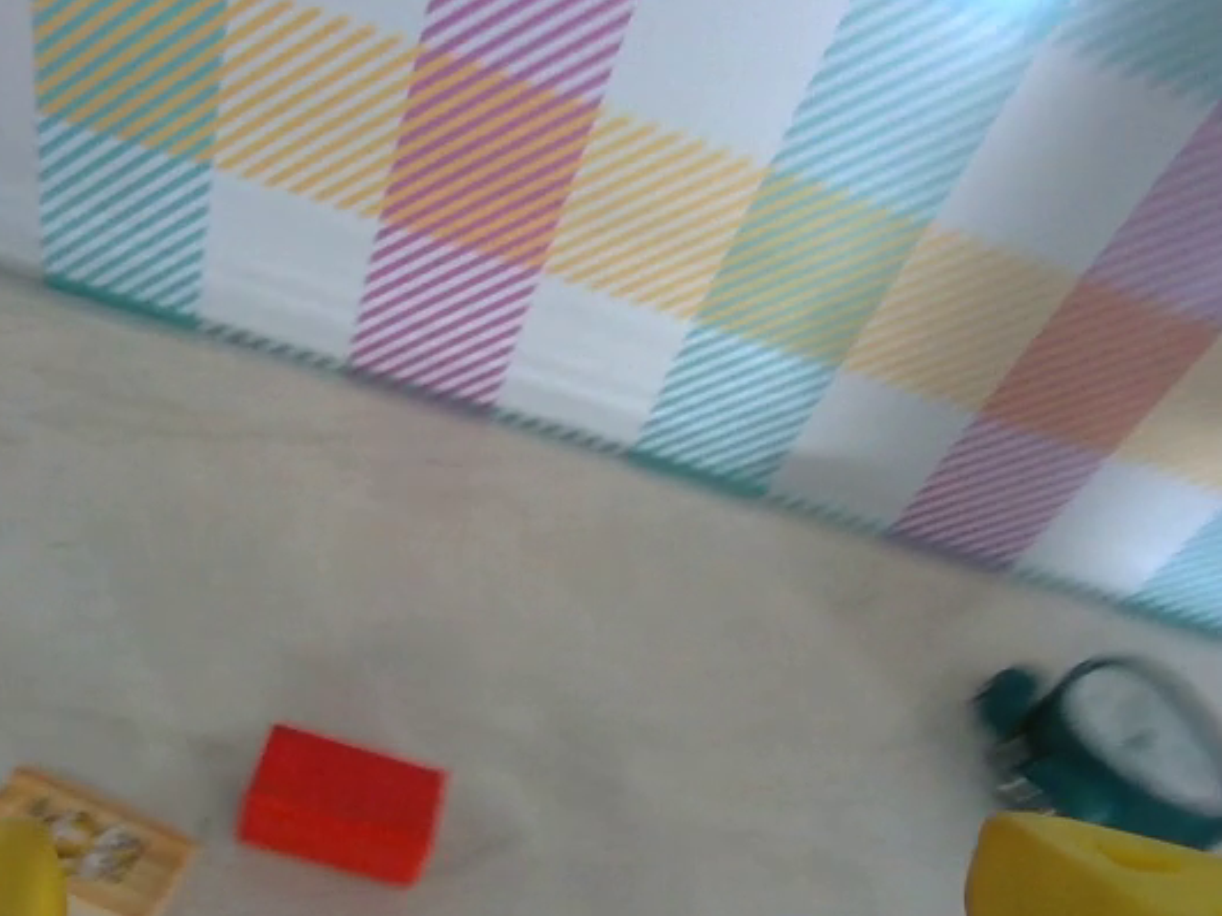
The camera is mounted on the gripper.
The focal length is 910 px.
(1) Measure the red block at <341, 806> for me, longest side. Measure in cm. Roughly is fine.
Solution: 6
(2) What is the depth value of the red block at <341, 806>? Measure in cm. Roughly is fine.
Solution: 28
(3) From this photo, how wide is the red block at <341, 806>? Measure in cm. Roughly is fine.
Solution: 4
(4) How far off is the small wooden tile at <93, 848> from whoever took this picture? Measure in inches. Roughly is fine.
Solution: 10
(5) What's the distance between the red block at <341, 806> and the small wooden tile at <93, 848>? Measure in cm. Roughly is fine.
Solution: 7
